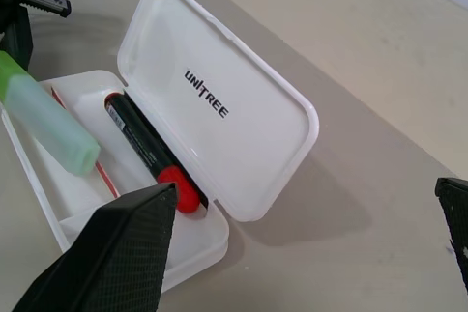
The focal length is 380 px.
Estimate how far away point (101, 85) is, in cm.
33.1
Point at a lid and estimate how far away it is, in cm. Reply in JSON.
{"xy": [241, 129], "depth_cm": 25.5}
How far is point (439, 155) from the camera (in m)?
0.380
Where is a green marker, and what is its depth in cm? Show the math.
Pixel: (22, 96)
Opposite edges: (23, 126), (52, 97)
Size in pixels = √((52 - 23)² + (126 - 97)²) = 41 px
Physical size ≈ 2.8 cm
Depth = focal length · physical size / size in pixels = 380 · 2.8 / 41 = 26.0 cm
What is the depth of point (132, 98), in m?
0.314
